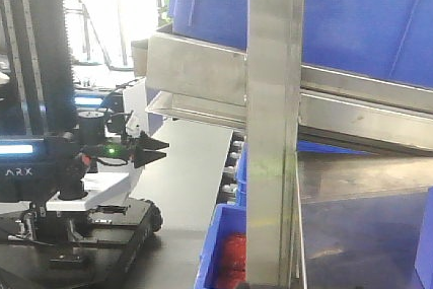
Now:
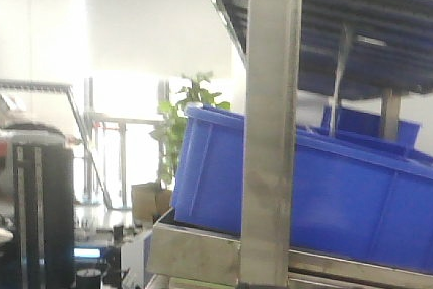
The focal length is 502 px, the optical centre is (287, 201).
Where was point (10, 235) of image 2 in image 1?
[6, 77]
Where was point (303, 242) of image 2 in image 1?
[317, 59]
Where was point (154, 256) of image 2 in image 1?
[154, 70]
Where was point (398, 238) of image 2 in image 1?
[421, 58]
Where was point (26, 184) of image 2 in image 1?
[15, 20]
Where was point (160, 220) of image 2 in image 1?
[157, 31]
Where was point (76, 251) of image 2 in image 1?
[78, 99]
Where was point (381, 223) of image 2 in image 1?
[404, 40]
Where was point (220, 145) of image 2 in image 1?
out of view
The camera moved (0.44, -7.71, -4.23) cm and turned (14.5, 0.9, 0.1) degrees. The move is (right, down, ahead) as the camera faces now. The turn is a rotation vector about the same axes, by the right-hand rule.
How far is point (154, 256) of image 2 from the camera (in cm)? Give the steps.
Same point in image 1: (154, 70)
Lens distortion: small
With the camera's turn undone = (154, 70) rotated by (-14.5, -0.9, -0.1) degrees = (150, 200)
Disparity in y = 200 - 256 = -56 px
Pixels from centre = 200 - 201 = -1 px
Depth = (focal length × move down - pixels from centre × move ahead) / disparity = (502 × (-7.71) - (-1) × (-4.23)) / (-56) = (-3870.42 - 4.23) / (-56) = -3874.65 / (-56) = 69.2 cm
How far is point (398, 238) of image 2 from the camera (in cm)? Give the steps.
Same point in image 1: (421, 58)
Lens distortion: small
With the camera's turn undone = (421, 58) rotated by (-14.5, -0.9, -0.1) degrees = (408, 189)
Disparity in y = 189 - 238 = -49 px
Pixels from centre = 189 - 201 = -12 px
Depth = (focal length × move down - pixels from centre × move ahead) / disparity = (502 × (-7.71) - (-12) × (-4.23)) / (-49) = (-3870.42 - 50.76) / (-49) = -3921.18 / (-49) = 80.0 cm
